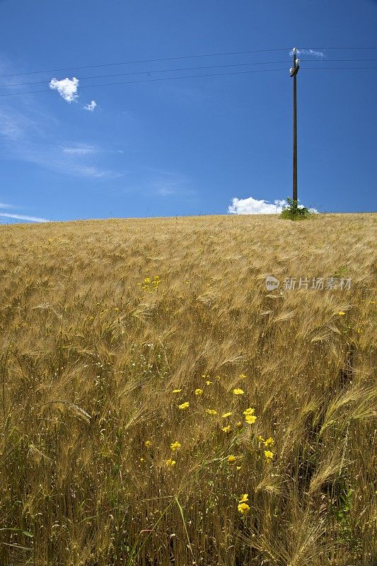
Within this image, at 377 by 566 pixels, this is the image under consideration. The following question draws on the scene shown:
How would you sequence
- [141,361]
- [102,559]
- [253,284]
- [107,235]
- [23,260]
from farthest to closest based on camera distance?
[107,235], [23,260], [253,284], [141,361], [102,559]

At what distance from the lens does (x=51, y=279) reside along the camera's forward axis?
4953 millimetres

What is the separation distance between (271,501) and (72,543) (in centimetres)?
75

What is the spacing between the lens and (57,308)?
346cm

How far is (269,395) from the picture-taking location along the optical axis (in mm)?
1872

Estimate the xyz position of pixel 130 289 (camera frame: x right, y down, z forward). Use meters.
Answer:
(-0.79, 0.08, 4.38)

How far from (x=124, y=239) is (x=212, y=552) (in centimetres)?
919

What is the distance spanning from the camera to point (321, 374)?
2.25m

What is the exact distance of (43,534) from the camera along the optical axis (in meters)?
1.23

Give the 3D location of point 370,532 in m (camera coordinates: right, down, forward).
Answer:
(0.66, 0.90, 1.16)

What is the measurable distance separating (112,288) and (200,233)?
23.5 feet

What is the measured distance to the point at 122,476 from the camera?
4.57 ft

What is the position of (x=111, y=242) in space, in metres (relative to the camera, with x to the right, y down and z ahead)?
(-2.22, -1.17, 9.25)

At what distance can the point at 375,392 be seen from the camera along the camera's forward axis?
190cm

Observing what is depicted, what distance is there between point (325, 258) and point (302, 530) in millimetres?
5260

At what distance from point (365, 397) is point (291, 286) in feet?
7.81

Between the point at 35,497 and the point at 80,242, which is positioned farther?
the point at 80,242

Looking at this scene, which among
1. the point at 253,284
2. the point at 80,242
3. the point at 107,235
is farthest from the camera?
the point at 107,235

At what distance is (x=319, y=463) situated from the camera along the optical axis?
1.46 m

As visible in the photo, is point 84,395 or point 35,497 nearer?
point 35,497

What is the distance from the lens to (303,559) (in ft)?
3.58

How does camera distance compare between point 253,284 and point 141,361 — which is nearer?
point 141,361

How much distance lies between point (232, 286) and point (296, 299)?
2.83 feet
